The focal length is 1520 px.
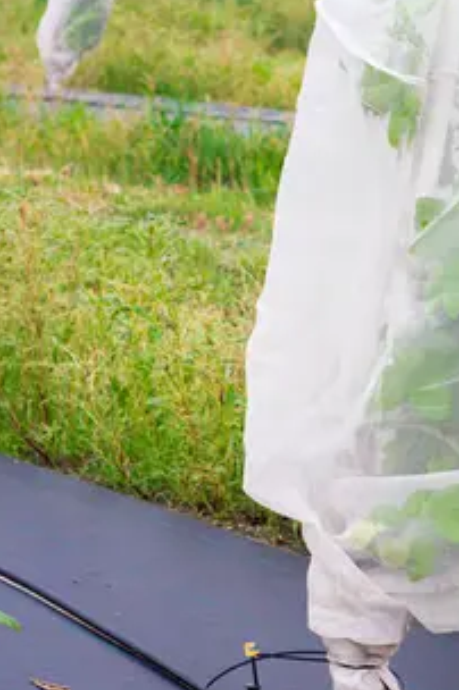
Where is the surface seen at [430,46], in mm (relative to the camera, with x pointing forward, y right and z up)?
(2497, 329, 488)

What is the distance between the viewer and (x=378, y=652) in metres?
2.69

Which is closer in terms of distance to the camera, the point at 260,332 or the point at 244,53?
the point at 260,332

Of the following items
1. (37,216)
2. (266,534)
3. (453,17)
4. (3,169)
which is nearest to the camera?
(453,17)

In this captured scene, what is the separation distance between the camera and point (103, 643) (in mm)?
3504

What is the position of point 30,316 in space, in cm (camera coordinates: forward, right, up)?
(500, -65, 9)

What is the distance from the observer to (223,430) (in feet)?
14.5

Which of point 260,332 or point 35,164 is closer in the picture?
point 260,332

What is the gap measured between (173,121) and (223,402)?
5.59m

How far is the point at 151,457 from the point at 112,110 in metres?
6.01

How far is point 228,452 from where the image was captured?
4314 millimetres

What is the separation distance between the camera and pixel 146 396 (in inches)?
184

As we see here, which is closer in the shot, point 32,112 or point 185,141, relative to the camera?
point 185,141

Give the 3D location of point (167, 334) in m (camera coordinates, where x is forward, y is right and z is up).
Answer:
(4.70, -0.19, 0.03)

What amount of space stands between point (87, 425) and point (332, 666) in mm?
2160

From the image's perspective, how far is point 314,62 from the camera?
268cm

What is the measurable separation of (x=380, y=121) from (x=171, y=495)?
6.96ft

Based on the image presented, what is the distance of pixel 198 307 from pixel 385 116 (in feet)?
9.64

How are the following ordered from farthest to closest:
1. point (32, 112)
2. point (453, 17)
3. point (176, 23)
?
point (176, 23), point (32, 112), point (453, 17)

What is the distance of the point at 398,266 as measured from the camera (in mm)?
2554

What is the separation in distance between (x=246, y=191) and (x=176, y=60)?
578cm

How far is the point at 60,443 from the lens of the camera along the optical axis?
15.7 ft

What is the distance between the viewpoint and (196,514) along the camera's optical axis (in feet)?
14.3
